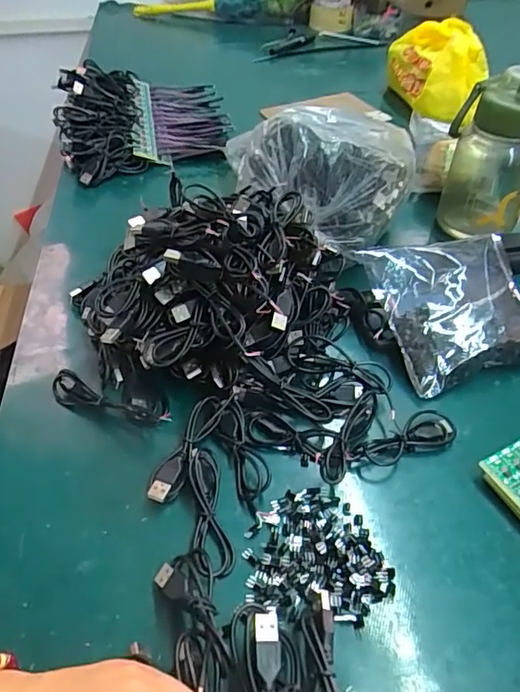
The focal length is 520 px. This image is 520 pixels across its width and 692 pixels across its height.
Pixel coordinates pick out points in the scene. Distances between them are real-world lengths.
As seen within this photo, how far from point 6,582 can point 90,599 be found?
53 mm

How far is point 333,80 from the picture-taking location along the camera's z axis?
1105mm

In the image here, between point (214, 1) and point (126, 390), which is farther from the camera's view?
point (214, 1)

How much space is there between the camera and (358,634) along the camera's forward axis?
30.3 centimetres

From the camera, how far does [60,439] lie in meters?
0.397

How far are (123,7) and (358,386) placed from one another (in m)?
1.117

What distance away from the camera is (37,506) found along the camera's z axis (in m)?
0.352

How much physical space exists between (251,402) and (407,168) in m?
0.284

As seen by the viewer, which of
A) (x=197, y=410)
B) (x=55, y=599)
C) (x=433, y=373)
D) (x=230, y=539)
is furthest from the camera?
(x=433, y=373)

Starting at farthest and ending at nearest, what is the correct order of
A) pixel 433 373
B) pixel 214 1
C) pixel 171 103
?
pixel 214 1
pixel 171 103
pixel 433 373

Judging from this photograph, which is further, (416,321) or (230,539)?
(416,321)

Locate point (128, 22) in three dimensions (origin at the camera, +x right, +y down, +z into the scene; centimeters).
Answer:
(-29.4, -72.3, 116.1)

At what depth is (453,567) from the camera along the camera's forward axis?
13.11 inches

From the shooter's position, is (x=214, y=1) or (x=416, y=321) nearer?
(x=416, y=321)

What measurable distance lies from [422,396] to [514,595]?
0.513 feet

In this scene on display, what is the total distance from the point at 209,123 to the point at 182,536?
0.580 meters

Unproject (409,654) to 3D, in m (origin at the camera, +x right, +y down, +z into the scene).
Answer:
(0.085, 0.176, 0.295)

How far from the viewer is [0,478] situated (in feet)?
1.217

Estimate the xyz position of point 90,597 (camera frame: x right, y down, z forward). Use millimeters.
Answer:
(-100, 149, 307)

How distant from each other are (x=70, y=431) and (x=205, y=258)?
169mm

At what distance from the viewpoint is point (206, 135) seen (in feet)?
2.336

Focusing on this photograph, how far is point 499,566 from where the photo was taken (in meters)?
0.334

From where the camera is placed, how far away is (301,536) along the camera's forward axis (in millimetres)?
340
